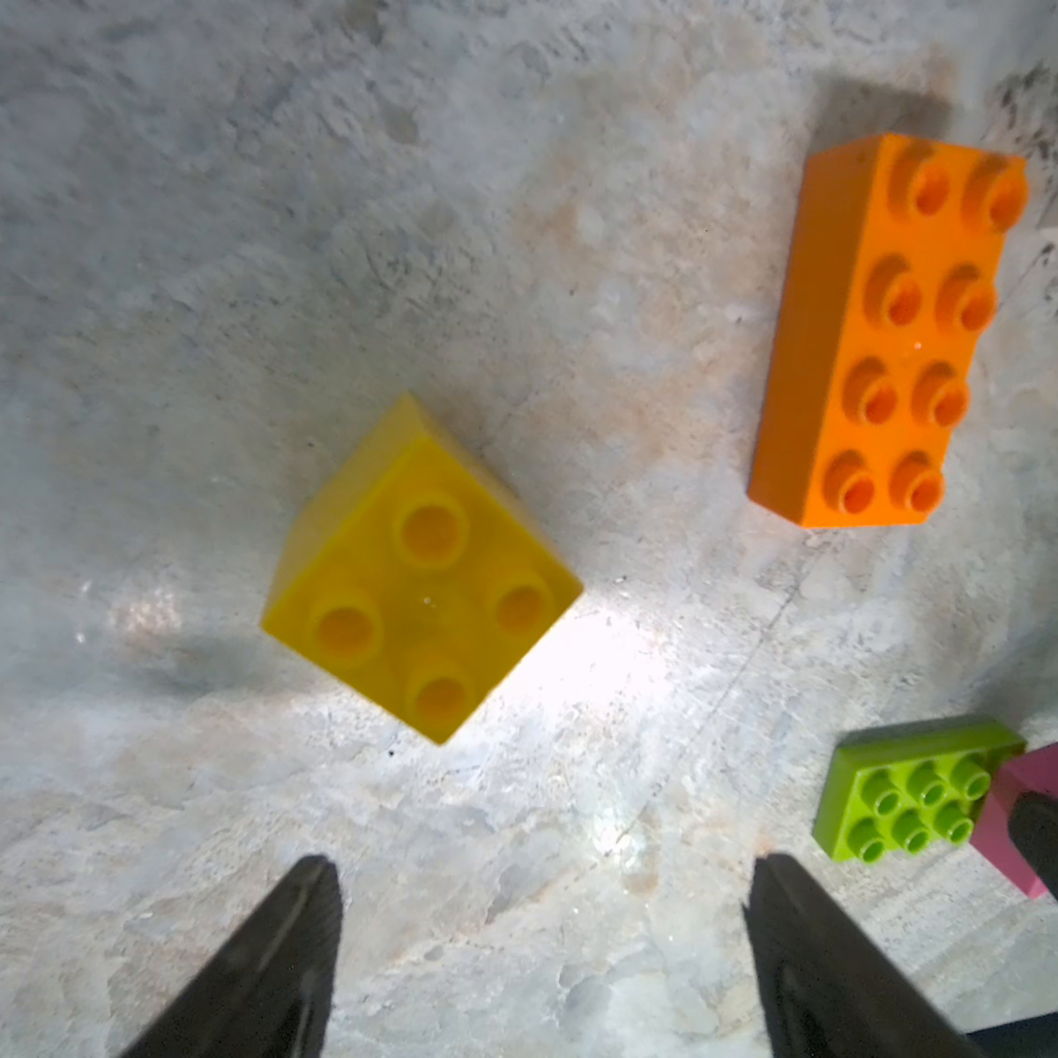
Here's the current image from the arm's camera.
Q1. I need the width of the oblong orange studded plastic brick at <910, 214>.
(A) 3.7 centimeters
(B) 0.8 centimeters
(C) 1.7 centimeters
A1. (A) 3.7 centimeters

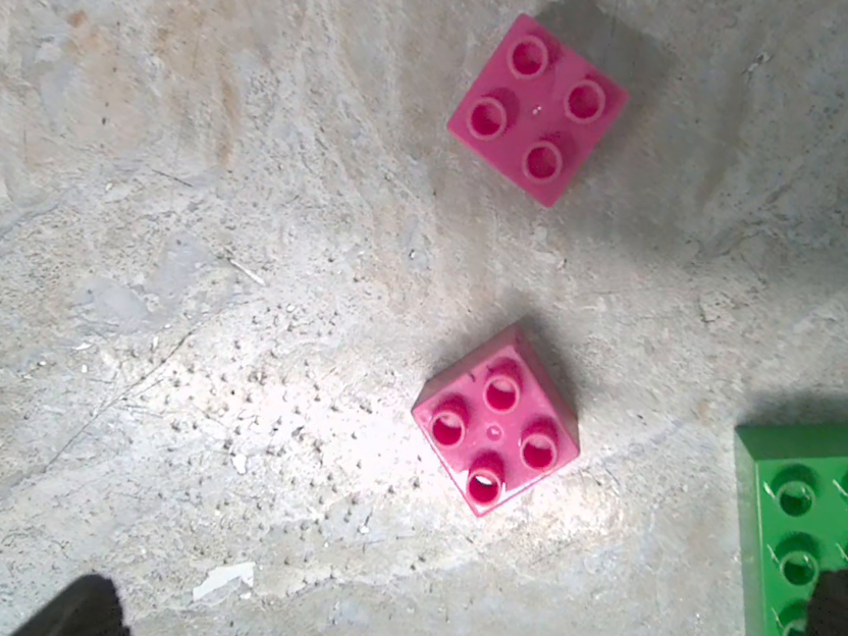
Q2. I need the width of the square pink plastic brick at <535, 115>.
(A) 3.2 centimeters
(B) 6.0 centimeters
A2. (A) 3.2 centimeters

